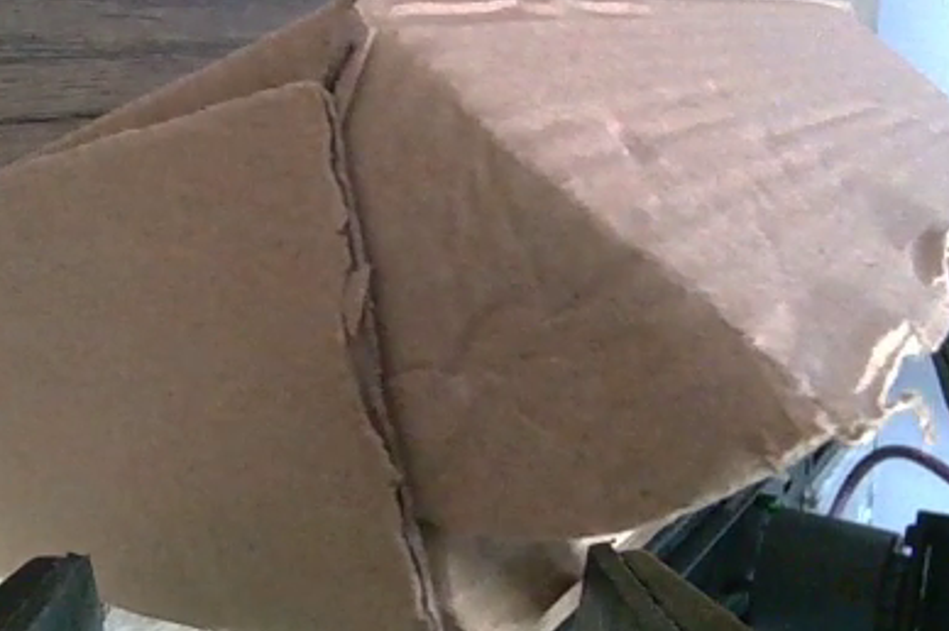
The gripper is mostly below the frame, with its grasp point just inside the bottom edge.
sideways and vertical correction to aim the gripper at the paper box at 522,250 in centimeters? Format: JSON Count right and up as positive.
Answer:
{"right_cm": 1.4, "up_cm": 4.0}
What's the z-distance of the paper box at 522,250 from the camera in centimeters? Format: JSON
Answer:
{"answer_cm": 7.6}
